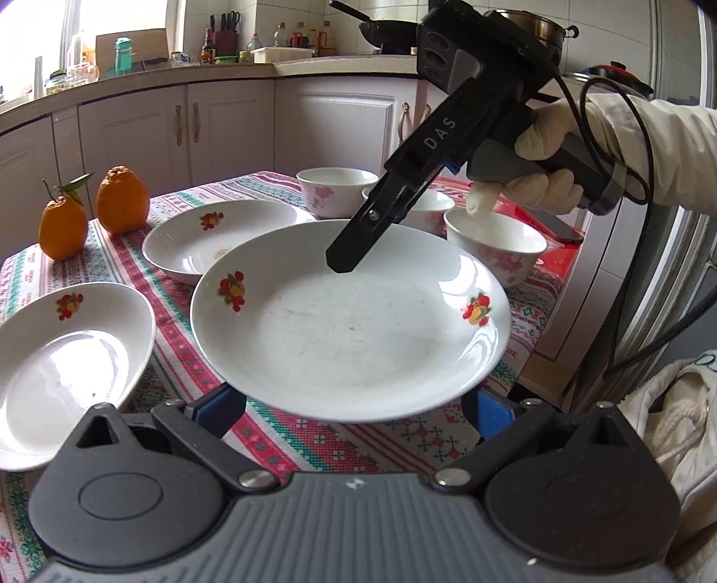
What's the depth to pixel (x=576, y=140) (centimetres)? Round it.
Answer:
17 cm
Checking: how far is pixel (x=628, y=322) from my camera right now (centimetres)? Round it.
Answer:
55 cm
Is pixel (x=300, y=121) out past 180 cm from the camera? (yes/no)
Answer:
no
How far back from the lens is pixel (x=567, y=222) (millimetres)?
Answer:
687 mm
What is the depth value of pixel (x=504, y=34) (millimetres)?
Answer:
128 mm
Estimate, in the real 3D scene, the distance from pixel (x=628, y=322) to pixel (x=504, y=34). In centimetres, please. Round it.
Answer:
70 cm
